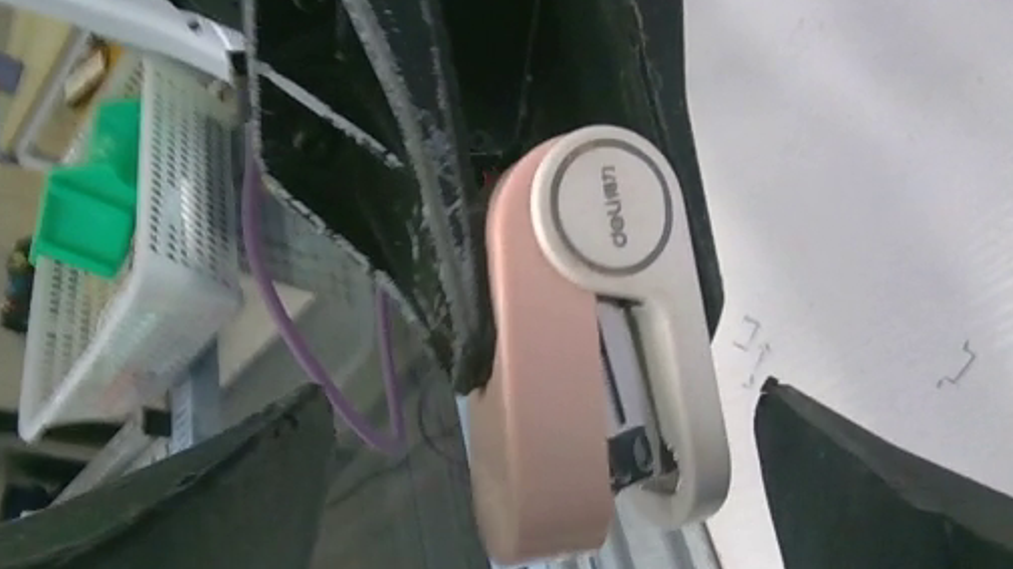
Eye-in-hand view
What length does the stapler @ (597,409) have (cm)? 5.7 cm
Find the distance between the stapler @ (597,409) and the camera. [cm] 11.4 cm
